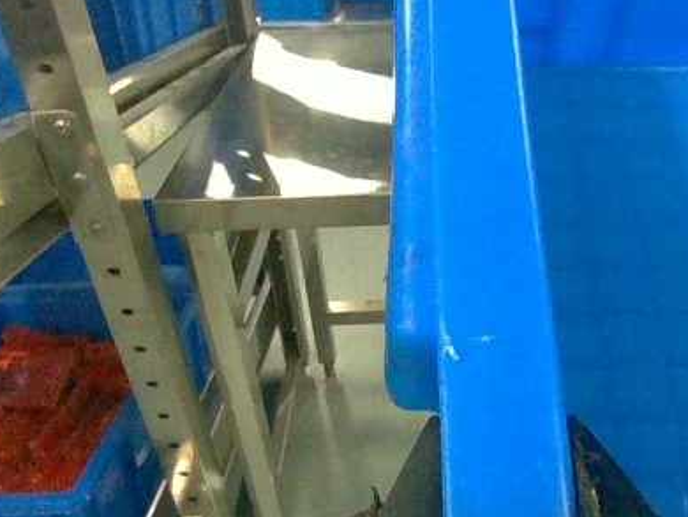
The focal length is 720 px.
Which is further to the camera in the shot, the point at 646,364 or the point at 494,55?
the point at 646,364

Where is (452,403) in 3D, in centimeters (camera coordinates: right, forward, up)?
(1.3, 8.1, -1.7)

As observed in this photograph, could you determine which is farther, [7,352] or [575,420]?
[7,352]

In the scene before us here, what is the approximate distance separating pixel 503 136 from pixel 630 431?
16.3 cm

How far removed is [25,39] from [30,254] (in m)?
0.172

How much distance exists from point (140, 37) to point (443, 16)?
0.917 m

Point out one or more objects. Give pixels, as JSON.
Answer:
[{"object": "stainless steel table", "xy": [302, 157]}]

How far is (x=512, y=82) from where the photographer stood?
0.355ft

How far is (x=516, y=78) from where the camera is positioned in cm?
10.9

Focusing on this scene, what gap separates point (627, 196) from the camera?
27.9 cm

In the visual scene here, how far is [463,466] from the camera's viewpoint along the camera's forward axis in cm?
7.7

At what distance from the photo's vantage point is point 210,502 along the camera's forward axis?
35.85 inches

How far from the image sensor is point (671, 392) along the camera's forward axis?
0.236 metres

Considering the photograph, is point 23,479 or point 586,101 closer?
point 586,101

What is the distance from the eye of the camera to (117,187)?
0.665 metres

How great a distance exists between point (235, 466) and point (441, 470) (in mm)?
920

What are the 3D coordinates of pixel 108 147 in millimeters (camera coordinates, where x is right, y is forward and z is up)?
(-200, 650, 96)

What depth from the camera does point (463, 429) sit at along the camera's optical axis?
0.079 meters
